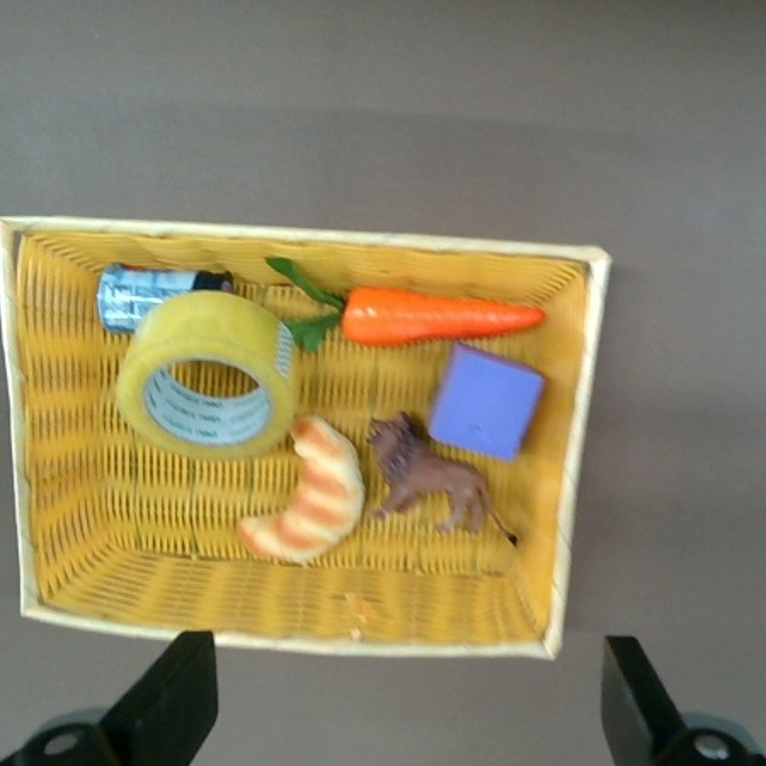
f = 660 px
<question>Compute the distance from the fingertips to the purple block at <485, 400>. Tell me briefly.</question>
<answer>That's about 28.6 cm.</answer>
<question>Is the tape at <213, 327> on the gripper's right or left side? Tell me briefly.</question>
<answer>For the tape at <213, 327>, it's left.</answer>
<question>Where is the carrot at <380, 315> left-right relative to the gripper fingers, and how far? Tell me briefly.</question>
<answer>Estimate: 4.0 cm to the left.</answer>
<question>For alignment with the yellow basket at <131, 552>, what lateral step should the arm take? Tell me briefly.</question>
<answer>Best guess: 23.8 cm to the left.</answer>
<question>In the gripper's own frame, where vertically is the carrot at <380, 315> compared with the gripper's line of pointing? Tell me briefly.</question>
<answer>Offset is 9.1 cm up.</answer>
<question>For the hand to aim right at the tape at <213, 327>, up or down according to its camera? Tell me briefly.</question>
<answer>In the picture, up.</answer>
